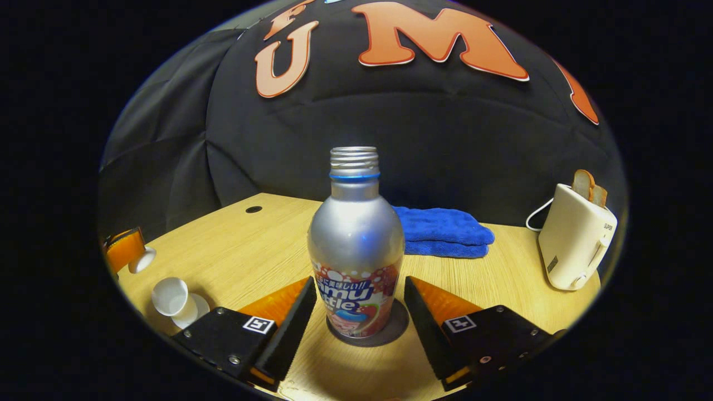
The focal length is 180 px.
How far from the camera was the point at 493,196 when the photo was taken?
0.299 metres

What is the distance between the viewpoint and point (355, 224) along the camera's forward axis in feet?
0.313

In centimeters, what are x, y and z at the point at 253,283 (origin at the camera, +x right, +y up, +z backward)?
(-17.6, -15.0, -23.6)

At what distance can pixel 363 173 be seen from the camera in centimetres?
9.3

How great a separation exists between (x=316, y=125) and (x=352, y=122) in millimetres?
96

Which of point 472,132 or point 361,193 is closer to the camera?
point 361,193

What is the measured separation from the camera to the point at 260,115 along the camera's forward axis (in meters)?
0.432

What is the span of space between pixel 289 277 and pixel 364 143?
326 mm

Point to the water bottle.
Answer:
(356, 245)

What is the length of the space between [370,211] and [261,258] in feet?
0.997

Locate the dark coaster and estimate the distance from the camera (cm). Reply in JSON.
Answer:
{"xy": [396, 325], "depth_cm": 15.4}

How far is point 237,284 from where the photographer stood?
22.7 centimetres

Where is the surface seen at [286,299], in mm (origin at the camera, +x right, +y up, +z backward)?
(-50, -75, -102)

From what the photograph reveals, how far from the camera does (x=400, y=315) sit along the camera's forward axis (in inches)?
6.55

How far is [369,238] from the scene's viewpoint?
0.309 ft

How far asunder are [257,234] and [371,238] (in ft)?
1.276

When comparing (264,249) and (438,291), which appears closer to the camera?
(438,291)

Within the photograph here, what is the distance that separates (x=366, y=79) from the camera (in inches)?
10.65

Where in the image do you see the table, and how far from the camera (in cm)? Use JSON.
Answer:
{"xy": [234, 250], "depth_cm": 31.9}

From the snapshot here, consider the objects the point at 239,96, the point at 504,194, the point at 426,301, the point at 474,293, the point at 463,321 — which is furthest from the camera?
the point at 239,96
